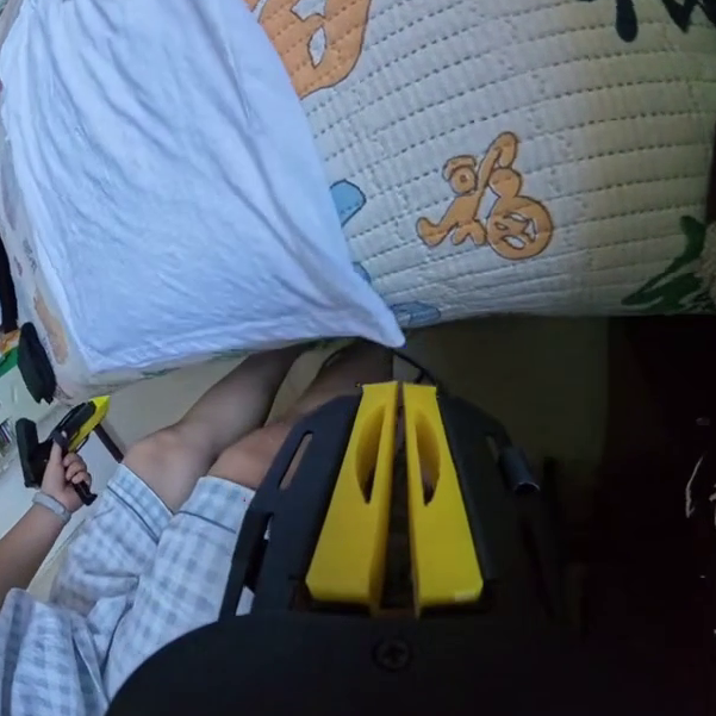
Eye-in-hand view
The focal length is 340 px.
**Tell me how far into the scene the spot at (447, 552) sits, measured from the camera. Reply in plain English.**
Close to 0.06 m.

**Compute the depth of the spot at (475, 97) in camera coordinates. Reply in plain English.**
I'd say 0.11 m.

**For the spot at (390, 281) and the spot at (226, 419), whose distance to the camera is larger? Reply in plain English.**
The spot at (226, 419), I'd say.

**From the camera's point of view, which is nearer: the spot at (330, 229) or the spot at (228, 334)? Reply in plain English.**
It looks like the spot at (330, 229) is nearer.

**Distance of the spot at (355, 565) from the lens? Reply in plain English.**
Approximately 0.06 m.

